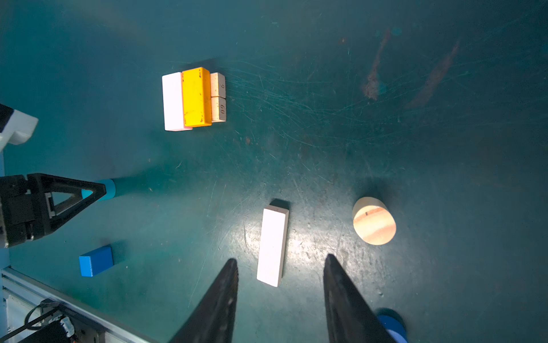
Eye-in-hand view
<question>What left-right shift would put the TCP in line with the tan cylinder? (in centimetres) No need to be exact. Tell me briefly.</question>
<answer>8 centimetres right.</answer>
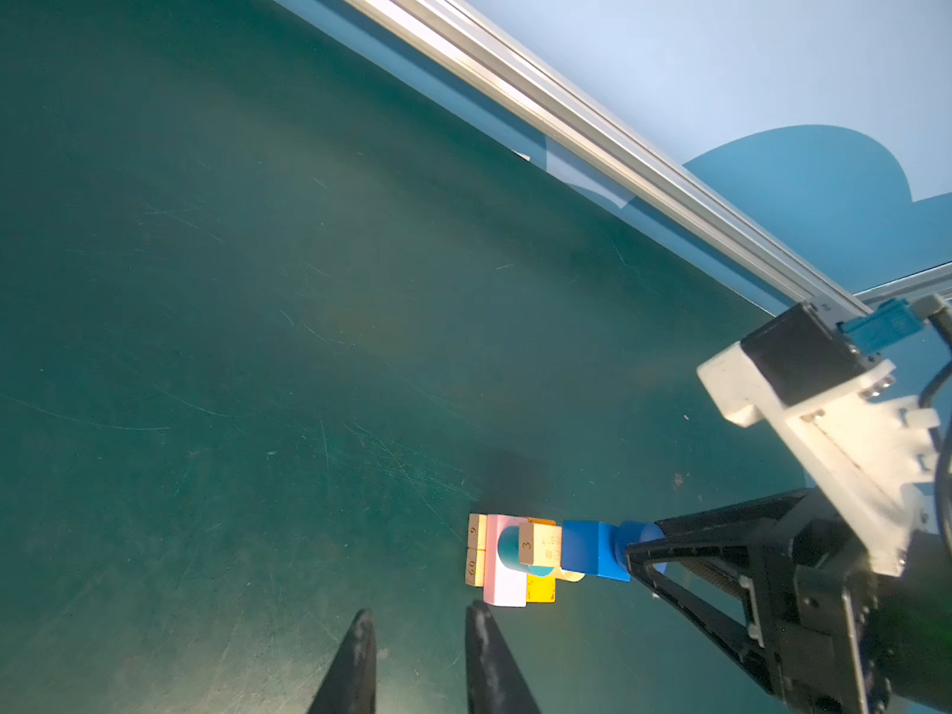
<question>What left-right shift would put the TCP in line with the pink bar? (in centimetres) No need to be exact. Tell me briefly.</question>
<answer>6 centimetres right.</answer>
